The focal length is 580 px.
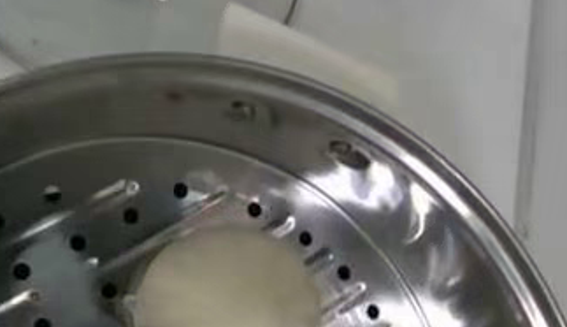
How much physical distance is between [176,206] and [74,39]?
7.78 inches

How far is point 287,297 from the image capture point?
0.231 metres

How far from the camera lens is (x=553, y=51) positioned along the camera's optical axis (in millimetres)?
547

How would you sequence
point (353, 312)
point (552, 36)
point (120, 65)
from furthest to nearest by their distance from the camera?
point (552, 36)
point (353, 312)
point (120, 65)

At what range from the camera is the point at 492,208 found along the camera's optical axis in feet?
0.827

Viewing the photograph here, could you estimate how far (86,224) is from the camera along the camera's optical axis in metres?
0.243

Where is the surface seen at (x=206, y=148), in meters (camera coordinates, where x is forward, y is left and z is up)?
(0.254, 0.035, 0.006)

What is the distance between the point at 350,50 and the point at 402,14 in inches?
2.57

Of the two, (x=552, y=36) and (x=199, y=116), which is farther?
(x=552, y=36)

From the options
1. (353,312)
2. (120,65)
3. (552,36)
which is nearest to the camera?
(120,65)

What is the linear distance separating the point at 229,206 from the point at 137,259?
1.85 inches

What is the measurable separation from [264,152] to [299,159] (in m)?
0.016

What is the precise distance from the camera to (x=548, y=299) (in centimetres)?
24.8

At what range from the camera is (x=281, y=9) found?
45.6 cm

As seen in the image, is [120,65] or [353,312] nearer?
[120,65]

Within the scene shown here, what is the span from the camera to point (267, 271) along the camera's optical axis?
0.764ft

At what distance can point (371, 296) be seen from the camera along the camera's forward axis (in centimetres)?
26.3

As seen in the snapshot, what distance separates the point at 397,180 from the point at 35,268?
160mm

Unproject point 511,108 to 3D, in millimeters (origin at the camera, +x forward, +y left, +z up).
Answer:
(537, -197, 47)

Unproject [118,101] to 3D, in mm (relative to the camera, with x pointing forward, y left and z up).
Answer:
(237, 69, 26)

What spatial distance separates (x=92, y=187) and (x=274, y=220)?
0.271ft

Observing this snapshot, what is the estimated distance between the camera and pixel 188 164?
0.253 meters
